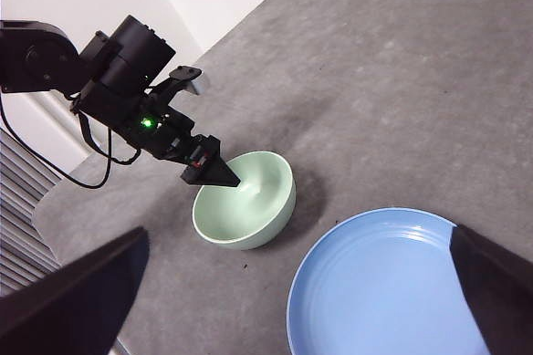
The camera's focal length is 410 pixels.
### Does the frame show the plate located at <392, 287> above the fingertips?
no

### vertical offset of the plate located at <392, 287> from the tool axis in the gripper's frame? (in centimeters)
down: 21.0 centimeters

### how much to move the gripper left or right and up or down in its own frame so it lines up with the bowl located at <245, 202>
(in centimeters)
left: 7.2 centimeters, down: 20.8 centimeters

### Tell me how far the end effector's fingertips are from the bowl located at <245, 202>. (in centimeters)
44.3 centimeters

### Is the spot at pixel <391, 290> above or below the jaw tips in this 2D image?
below

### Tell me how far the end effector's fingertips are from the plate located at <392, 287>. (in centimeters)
31.8 centimeters

